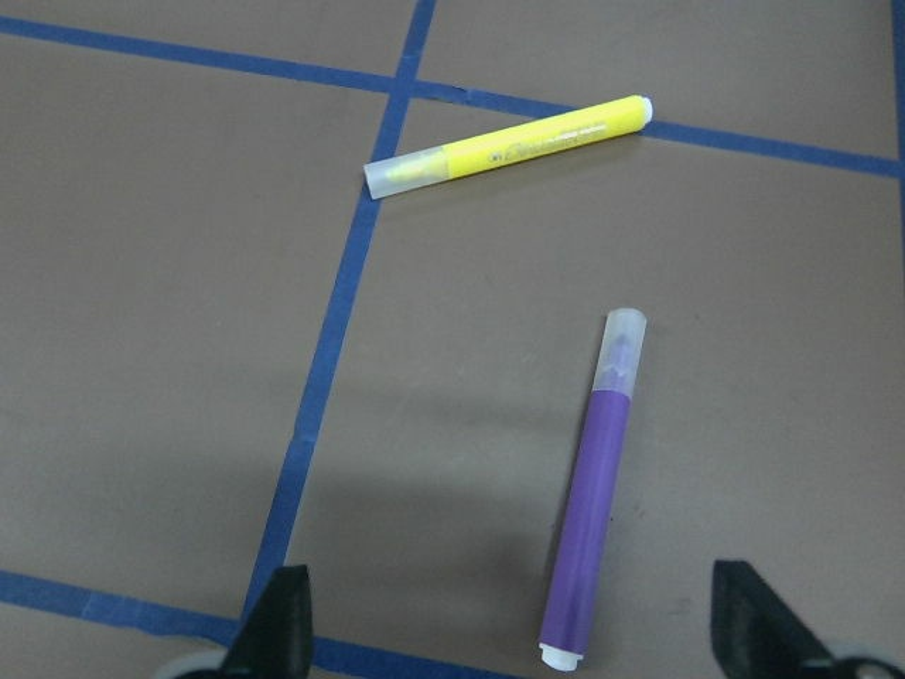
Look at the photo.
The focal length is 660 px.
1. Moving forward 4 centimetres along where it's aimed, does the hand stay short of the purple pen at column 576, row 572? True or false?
true
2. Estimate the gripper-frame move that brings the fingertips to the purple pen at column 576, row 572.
2.9 centimetres right, 3.2 centimetres down, 6.8 centimetres forward
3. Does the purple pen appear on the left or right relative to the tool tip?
right
